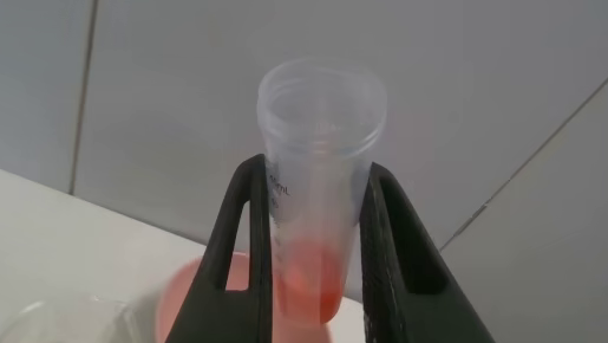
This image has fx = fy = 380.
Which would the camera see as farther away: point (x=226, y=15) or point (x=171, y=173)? point (x=171, y=173)
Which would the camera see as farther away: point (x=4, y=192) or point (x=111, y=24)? point (x=4, y=192)
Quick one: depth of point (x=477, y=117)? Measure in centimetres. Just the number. 34.6
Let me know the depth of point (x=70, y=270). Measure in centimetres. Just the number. 34.0
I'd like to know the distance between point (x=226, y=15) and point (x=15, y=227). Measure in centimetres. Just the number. 28.1
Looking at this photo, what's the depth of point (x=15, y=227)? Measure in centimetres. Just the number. 34.7
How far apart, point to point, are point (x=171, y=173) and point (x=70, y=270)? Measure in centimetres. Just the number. 13.1
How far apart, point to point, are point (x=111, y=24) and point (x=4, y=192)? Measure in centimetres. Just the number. 21.4
